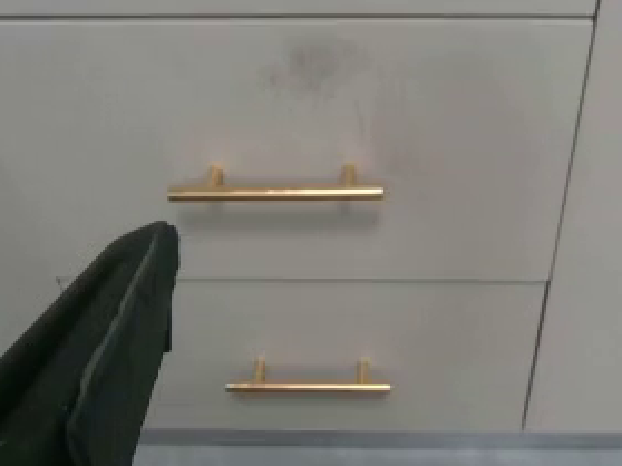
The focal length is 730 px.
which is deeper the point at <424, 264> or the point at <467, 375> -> The point at <467, 375>
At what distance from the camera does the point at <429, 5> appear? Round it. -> ~43 cm
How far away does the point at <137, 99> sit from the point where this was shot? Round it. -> ~50 cm
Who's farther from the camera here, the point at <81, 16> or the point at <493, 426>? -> The point at <493, 426>
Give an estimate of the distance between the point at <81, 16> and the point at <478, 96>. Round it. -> ~25 cm
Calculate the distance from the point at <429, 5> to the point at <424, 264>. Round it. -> ~21 cm
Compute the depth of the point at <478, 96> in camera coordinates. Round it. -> ~46 cm
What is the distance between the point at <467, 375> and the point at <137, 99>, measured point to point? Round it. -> ~37 cm
